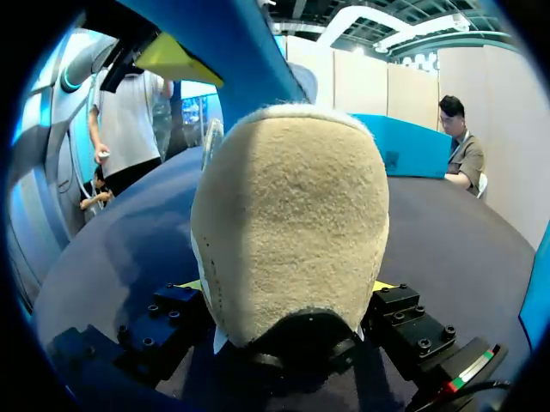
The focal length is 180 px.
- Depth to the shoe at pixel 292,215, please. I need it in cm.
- Approximately 5.1 cm.
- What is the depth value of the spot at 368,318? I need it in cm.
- Approximately 7.3 cm.
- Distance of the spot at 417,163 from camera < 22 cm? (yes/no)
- No.
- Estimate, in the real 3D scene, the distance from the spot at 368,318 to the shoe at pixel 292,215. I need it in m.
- Approximately 0.069 m.
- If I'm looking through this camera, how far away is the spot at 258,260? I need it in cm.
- Approximately 5.1 cm.
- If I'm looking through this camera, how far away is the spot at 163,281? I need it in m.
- Approximately 0.128 m.
